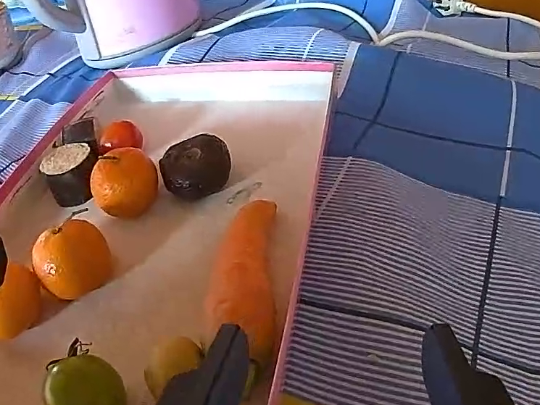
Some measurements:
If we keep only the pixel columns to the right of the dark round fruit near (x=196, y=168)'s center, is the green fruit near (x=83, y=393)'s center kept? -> no
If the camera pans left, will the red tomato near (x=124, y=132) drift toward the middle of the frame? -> yes
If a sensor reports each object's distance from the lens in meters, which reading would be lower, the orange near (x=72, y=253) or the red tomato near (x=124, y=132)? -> the orange
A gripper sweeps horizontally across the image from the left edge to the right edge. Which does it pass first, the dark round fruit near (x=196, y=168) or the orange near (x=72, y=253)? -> the orange
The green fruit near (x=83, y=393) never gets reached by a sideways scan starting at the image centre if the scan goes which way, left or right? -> right
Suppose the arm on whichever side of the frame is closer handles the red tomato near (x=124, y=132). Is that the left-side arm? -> yes
